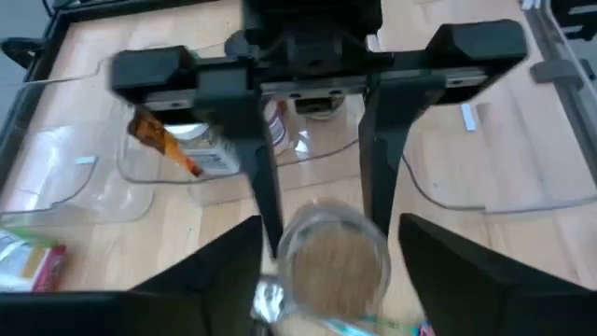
Between the point at (x=471, y=135) and the point at (x=282, y=83), the one closer to the camera is the point at (x=282, y=83).
The camera is separated from the point at (x=309, y=18) by 126mm.
The point at (x=99, y=90) sits 460mm from the camera.
The segment joining the point at (x=355, y=75) and the point at (x=471, y=135) has a length of 258mm.
